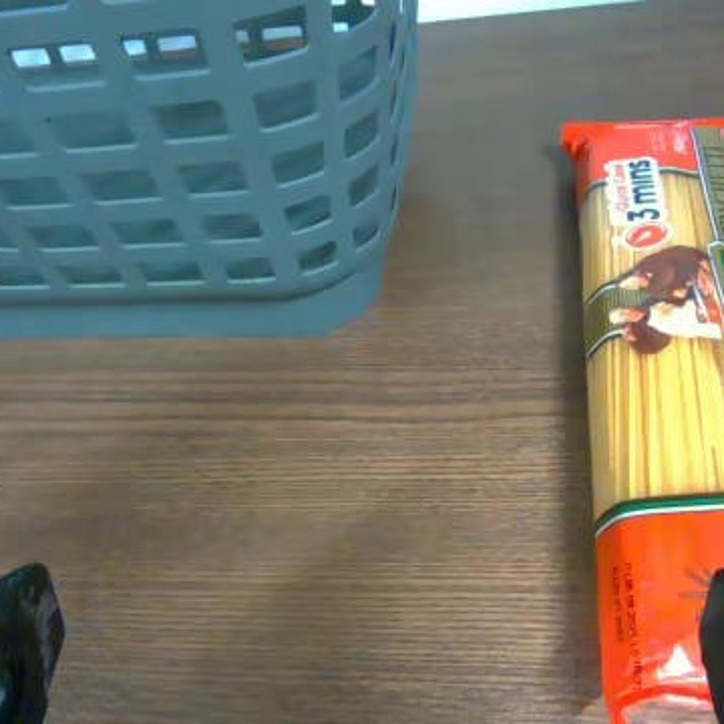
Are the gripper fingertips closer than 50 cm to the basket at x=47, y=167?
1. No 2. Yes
2
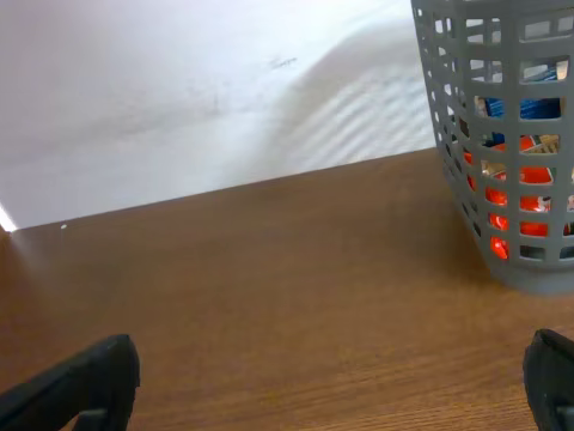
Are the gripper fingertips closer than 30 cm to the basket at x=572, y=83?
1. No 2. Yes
2
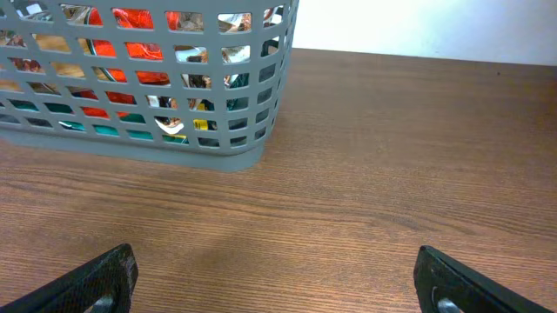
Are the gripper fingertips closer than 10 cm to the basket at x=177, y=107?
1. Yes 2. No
2
